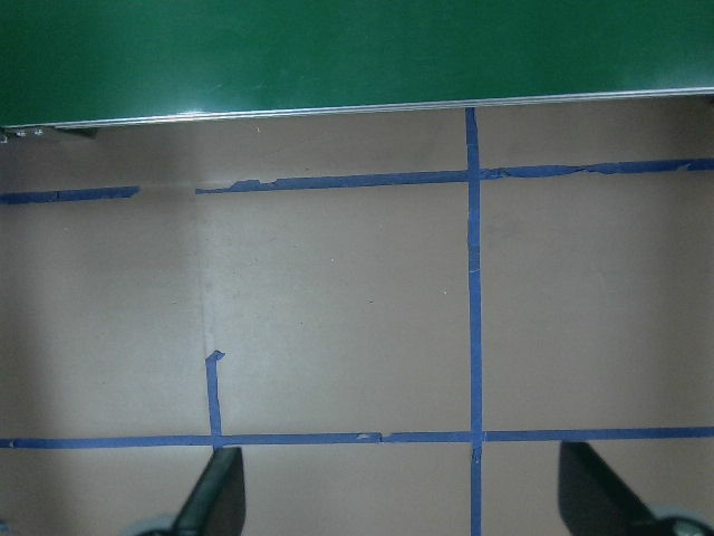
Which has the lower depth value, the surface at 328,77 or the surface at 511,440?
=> the surface at 328,77
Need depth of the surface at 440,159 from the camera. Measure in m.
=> 0.454 metres
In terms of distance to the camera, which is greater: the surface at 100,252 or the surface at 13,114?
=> the surface at 100,252
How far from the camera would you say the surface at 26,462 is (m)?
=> 0.509 metres
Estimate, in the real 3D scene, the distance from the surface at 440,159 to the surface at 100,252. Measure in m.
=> 0.323 metres
